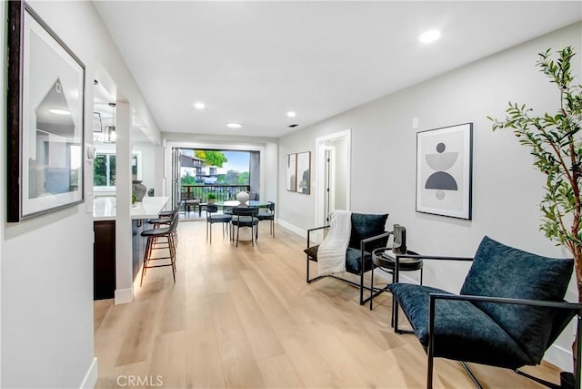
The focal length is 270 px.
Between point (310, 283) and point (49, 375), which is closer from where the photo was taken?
point (49, 375)

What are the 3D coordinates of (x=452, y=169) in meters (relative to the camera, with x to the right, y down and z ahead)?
(1.61, -0.24, 2.68)

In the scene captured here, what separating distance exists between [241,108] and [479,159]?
3332 millimetres

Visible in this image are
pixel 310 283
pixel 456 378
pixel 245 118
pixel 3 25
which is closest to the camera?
pixel 3 25

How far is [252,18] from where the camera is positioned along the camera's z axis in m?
1.87

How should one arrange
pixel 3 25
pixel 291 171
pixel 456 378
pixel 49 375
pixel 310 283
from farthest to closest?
pixel 291 171 > pixel 310 283 > pixel 456 378 > pixel 49 375 > pixel 3 25

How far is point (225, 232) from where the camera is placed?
625cm

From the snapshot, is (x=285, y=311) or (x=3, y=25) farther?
(x=285, y=311)

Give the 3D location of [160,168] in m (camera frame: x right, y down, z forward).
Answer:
(-3.25, -0.63, 6.70)

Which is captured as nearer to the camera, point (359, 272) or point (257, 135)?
point (359, 272)

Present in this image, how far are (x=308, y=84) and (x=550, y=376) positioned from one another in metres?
3.28

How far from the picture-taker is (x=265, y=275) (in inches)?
142

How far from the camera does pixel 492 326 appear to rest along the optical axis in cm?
161

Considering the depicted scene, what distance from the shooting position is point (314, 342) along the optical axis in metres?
2.16

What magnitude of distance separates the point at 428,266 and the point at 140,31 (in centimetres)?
348

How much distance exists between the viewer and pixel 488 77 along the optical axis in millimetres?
2389

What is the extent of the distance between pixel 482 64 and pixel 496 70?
16cm

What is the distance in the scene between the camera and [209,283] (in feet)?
10.9

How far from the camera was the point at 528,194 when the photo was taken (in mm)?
2104

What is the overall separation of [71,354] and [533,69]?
3586mm

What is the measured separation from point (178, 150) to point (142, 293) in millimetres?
5737

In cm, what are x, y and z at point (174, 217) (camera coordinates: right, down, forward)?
(-151, 29, 347)

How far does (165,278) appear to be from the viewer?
347 cm
